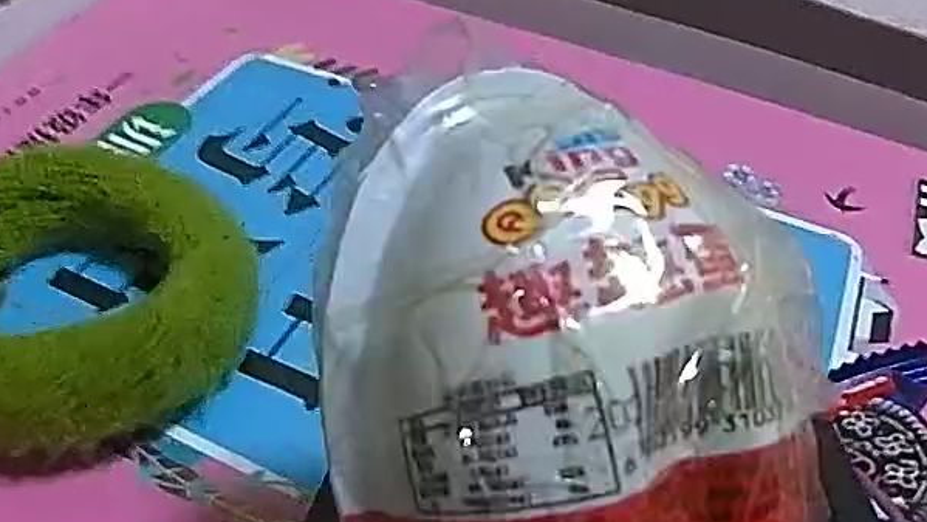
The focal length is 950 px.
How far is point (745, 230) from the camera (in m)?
0.09
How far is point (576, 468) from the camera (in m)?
0.08
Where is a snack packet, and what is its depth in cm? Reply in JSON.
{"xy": [567, 338], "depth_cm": 7.8}
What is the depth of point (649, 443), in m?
0.08
